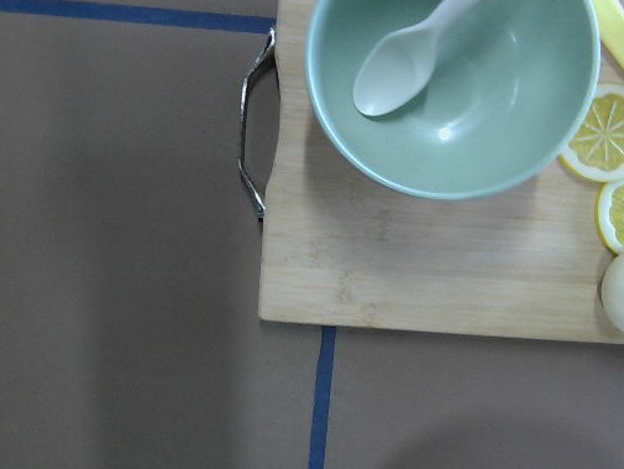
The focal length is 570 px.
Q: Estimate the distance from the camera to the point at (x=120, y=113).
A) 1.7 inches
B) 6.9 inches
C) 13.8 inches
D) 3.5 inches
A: C
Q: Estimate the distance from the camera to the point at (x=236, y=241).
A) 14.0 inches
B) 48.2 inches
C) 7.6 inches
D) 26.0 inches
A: A
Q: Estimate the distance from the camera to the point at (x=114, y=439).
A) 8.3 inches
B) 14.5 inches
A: B
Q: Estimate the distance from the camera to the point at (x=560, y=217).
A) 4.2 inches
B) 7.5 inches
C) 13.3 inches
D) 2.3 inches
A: C
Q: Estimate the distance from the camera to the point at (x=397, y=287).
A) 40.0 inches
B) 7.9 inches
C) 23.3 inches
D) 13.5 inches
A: D
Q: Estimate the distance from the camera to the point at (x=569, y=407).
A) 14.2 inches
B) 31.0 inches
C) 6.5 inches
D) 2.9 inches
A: A
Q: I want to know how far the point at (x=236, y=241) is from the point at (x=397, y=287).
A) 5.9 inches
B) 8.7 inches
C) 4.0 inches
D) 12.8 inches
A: C
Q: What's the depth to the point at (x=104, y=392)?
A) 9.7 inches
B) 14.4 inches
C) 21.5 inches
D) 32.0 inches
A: B
